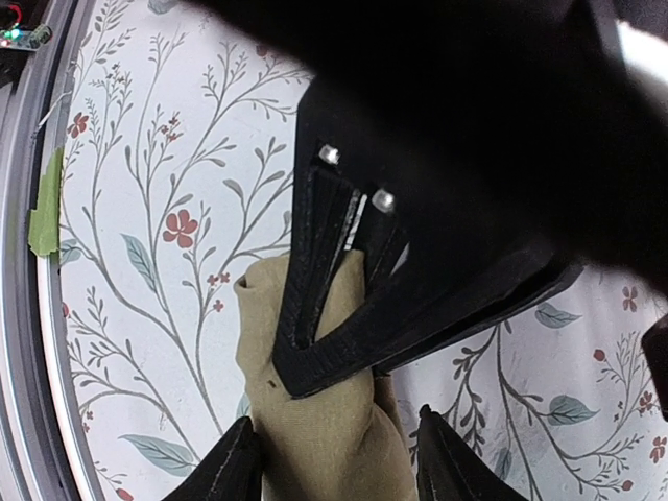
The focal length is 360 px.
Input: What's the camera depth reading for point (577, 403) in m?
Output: 0.125 m
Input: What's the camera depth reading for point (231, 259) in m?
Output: 0.134 m
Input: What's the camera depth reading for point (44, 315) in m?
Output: 0.142 m
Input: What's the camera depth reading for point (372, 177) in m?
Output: 0.066 m
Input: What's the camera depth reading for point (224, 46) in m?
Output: 0.158 m
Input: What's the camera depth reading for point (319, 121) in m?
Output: 0.078 m
